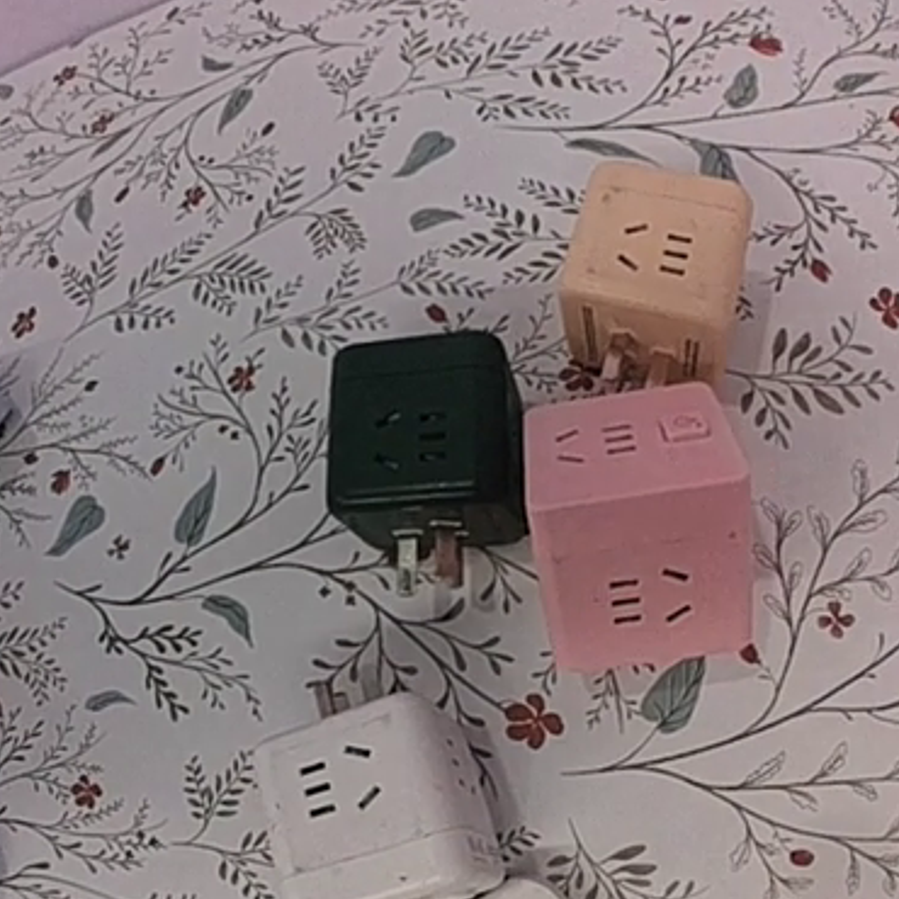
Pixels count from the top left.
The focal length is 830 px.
[request] Does the width of the pink adaptor plug at (637, 475) exceed 100 millimeters? Reply YES or NO.
[reply] NO
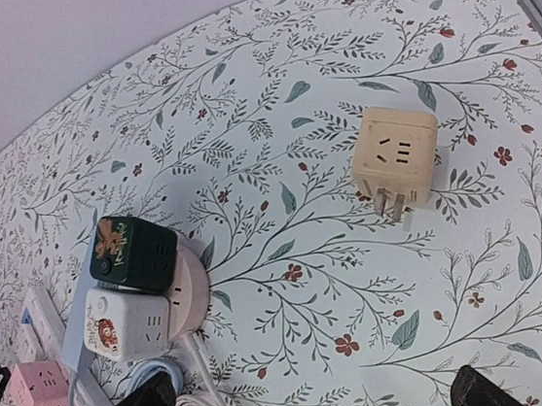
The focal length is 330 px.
[request] Does the width of the white adapter at (397, 140) exceed 100 millimeters? Reply YES or NO.
[reply] NO
